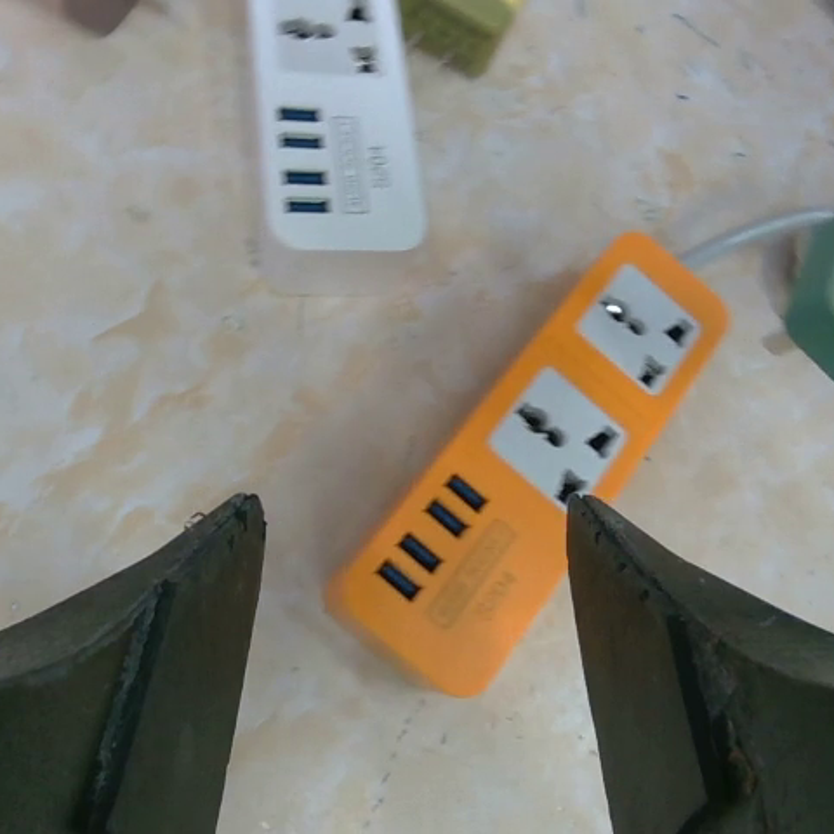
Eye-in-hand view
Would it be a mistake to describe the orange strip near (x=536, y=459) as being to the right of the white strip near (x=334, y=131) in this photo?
no
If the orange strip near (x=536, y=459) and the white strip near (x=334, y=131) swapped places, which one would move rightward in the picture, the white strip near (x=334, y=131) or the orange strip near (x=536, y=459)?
the white strip
